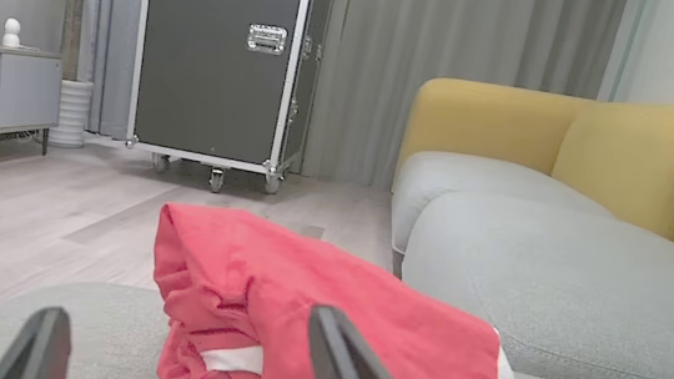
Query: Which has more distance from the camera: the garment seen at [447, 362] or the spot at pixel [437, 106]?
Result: The spot at pixel [437, 106], I'd say.
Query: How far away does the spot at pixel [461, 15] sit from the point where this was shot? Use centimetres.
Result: About 371.9 centimetres from the camera.
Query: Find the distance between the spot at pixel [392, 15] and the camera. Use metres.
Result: It's 3.739 metres away.
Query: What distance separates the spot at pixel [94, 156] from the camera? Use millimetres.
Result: Depth: 3036 millimetres.
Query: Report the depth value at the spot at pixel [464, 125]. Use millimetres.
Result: Depth: 2934 millimetres.
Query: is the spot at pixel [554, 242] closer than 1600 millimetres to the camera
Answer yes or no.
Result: Yes
